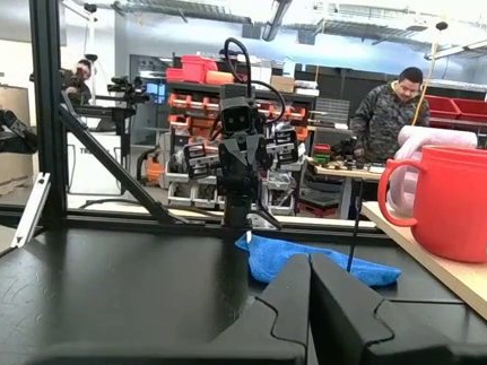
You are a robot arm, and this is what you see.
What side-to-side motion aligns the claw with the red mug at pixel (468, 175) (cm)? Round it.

right: 15

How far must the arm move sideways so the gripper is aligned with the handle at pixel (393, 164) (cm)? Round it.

right: 10

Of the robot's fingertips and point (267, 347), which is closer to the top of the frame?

the robot's fingertips

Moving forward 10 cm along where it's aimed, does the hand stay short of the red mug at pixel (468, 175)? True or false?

true

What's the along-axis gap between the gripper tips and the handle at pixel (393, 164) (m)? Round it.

0.22

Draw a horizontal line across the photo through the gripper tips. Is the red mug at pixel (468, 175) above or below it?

above

